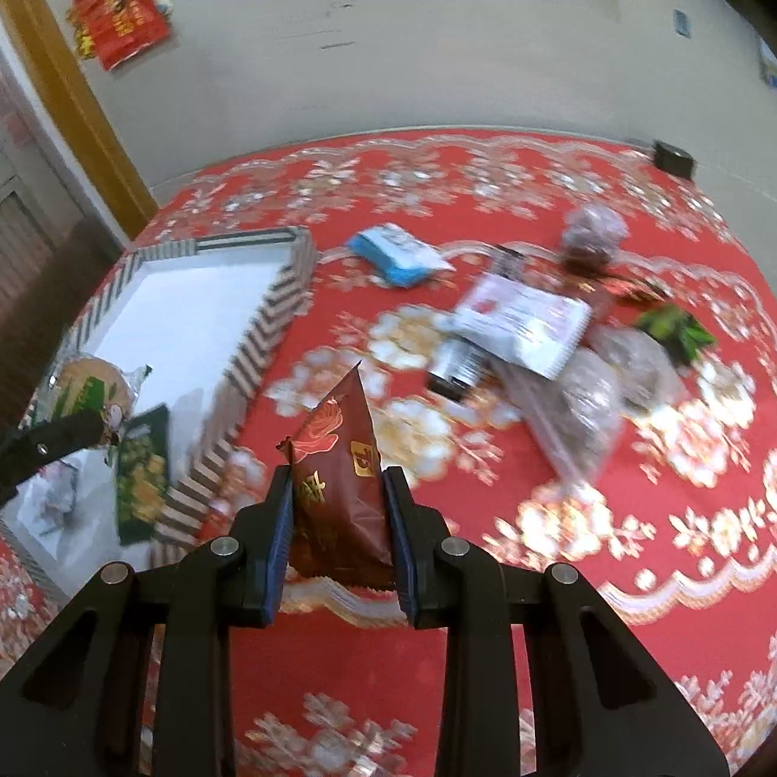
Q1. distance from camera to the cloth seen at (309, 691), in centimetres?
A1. 14.1 cm

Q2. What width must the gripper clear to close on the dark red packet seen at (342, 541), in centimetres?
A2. 2.5 cm

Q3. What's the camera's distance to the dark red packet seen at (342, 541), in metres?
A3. 0.100 m

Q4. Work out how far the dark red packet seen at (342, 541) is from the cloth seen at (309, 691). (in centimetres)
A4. 11.8 cm

